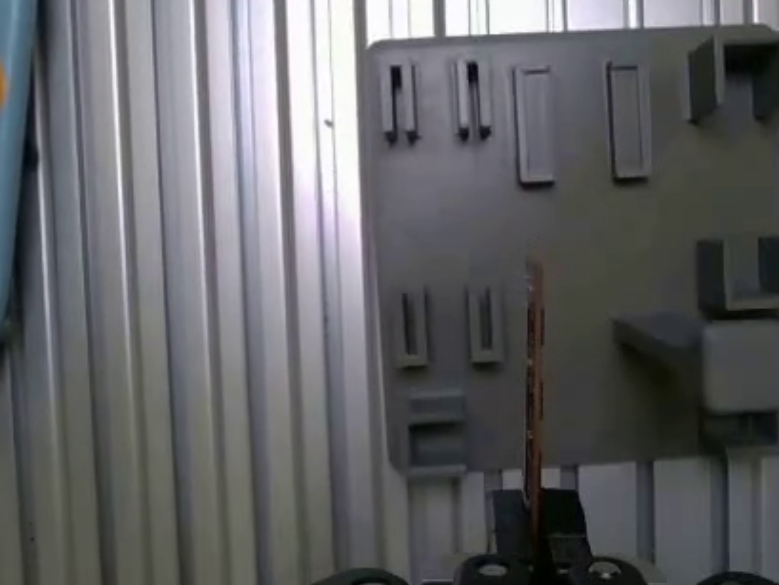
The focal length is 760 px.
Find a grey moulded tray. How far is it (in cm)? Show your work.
Location: (610, 155)
Opposite edges: (576, 34), (595, 462)
Apparent size = √((595 − 576)² + (462 − 34)²) = 428 px
Physical size ≈ 21.4 cm
Distance from the camera = focal length × physical size ÷ apparent size = 760 × 21.4 ÷ 428 = 38.0 cm
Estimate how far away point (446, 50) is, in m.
0.368
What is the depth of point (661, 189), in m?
0.375
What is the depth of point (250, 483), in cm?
38.0
